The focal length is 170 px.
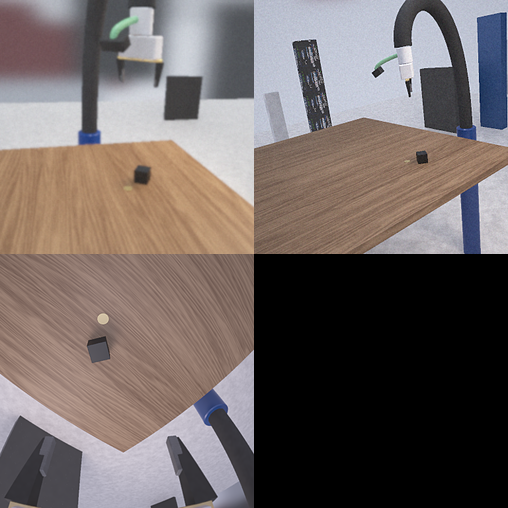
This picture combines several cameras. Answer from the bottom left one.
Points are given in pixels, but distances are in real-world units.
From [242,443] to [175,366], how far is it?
0.838 feet

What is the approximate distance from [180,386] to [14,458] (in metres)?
1.217

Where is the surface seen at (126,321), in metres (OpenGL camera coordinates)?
(0.000, 0.116, -0.324)

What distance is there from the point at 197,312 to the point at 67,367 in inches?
12.06

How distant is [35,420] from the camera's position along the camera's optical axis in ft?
4.329

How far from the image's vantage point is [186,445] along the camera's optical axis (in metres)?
1.738

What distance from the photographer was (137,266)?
0.270 m

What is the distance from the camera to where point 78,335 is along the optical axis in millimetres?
326

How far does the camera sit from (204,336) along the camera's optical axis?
1.177 feet

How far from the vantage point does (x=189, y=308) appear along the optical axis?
322mm

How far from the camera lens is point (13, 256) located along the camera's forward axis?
0.218m

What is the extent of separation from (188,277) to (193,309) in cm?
6.8

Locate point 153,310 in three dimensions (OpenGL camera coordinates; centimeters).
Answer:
(5.5, 13.8, -31.9)

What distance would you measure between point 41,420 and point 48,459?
4.700ft

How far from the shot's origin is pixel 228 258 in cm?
26.5

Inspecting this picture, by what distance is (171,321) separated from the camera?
33.4 centimetres

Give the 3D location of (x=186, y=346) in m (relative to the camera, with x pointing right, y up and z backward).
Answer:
(0.134, 0.077, -0.366)
